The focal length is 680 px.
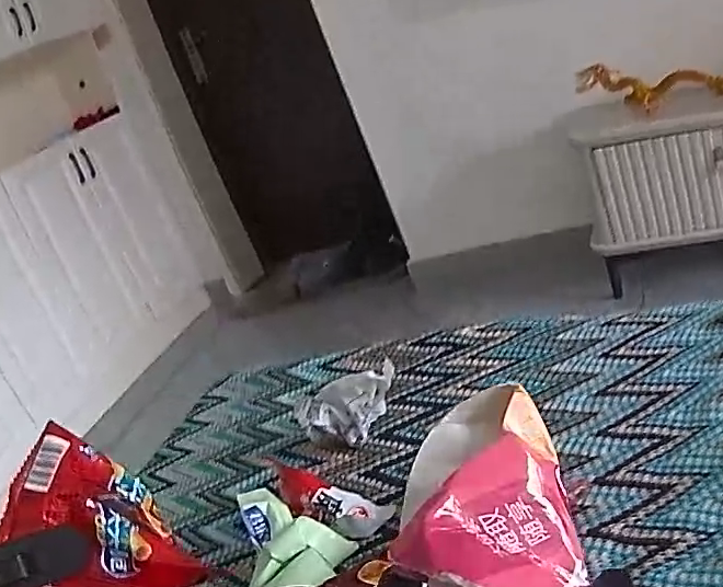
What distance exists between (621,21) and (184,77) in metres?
1.872

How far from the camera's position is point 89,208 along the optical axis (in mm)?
2387

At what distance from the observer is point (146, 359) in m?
2.523

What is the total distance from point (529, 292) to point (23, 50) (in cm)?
203.1

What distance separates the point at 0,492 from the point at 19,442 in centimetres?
17.1

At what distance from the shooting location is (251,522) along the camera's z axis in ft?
1.302

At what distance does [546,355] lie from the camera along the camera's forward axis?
1.644ft

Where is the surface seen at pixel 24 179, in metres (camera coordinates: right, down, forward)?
(-1.197, -0.442, 2.155)

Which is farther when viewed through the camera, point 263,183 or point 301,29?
point 263,183

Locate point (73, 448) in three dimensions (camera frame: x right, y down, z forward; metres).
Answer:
(-0.108, 0.051, 0.229)

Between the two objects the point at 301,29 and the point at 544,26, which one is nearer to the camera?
the point at 544,26

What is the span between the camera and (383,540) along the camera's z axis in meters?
0.392

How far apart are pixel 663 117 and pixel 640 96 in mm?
146

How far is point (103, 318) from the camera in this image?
7.766 feet

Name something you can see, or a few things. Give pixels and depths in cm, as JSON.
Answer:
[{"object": "zigzag rug", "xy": [690, 423], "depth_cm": 36.3}, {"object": "crumpled pink paper bag", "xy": [516, 544], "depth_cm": 10.2}]

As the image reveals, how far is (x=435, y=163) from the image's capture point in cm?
186.0

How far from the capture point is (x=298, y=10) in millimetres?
2386
